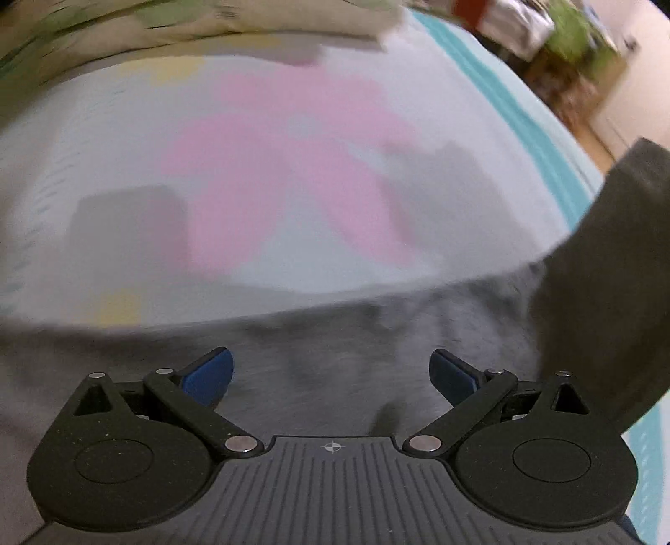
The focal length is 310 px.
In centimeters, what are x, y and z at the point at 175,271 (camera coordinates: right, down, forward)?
(-8.7, -0.5, 16.2)

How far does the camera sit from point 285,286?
169 mm

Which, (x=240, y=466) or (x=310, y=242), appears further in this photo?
(x=310, y=242)

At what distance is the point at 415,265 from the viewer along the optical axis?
0.625ft

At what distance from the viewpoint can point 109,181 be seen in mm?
185

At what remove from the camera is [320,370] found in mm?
148

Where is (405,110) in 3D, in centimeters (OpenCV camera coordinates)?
(7.9, -17.9, 29.0)

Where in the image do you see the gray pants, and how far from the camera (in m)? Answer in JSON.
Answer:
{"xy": [293, 356], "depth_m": 0.149}

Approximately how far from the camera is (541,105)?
452mm

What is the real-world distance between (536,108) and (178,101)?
1.930 ft

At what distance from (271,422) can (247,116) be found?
23.9cm

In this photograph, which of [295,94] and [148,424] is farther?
[295,94]

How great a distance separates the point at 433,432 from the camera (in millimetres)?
63

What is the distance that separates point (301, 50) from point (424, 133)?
220 mm

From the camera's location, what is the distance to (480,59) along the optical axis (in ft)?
1.651

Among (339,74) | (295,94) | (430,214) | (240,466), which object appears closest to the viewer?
(240,466)

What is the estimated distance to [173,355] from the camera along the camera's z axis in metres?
0.139

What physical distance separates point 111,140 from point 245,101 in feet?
0.430
